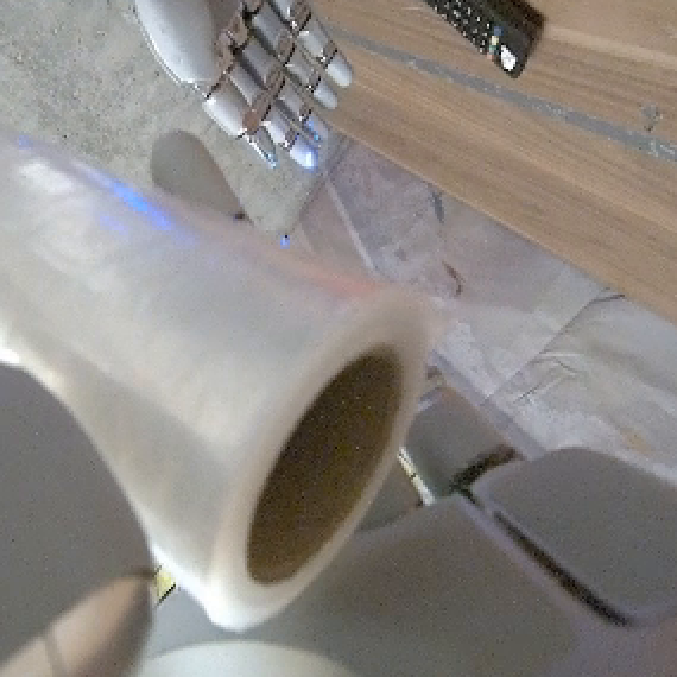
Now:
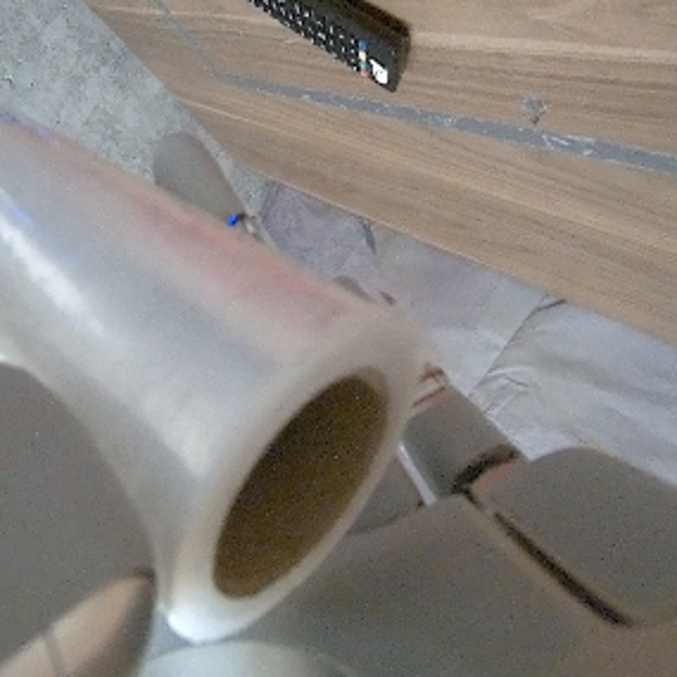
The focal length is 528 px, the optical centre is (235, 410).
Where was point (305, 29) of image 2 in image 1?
[440, 4]
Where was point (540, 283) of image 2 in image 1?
[603, 276]
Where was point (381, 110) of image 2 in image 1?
[489, 90]
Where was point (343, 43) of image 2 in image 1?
[477, 25]
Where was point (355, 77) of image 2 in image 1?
[473, 55]
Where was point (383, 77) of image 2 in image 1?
[510, 63]
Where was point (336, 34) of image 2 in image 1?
[473, 16]
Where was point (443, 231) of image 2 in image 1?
[516, 212]
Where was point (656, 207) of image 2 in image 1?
out of view
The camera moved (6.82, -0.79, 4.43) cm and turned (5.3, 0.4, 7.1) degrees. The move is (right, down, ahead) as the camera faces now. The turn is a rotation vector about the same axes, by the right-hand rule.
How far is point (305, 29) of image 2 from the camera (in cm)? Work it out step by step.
In image 1: (440, 4)
Lens distortion: small, but non-square pixels can throw off triangulation
Estimated depth ≈ 38.0 cm
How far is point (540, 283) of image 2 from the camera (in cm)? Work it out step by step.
In image 1: (603, 276)
Lens distortion: small, but non-square pixels can throw off triangulation
Estimated depth ≈ 56.9 cm
